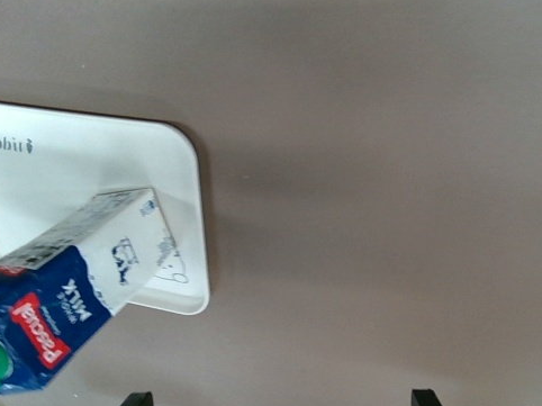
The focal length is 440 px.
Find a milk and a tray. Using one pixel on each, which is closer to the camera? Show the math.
Milk: pixel (52, 305), depth ≈ 31.7 cm
Tray: pixel (74, 169), depth ≈ 43.6 cm
Comparison: 31.7 < 43.6
Answer: milk
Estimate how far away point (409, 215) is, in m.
0.37
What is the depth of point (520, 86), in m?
0.30
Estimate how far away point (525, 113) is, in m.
0.31
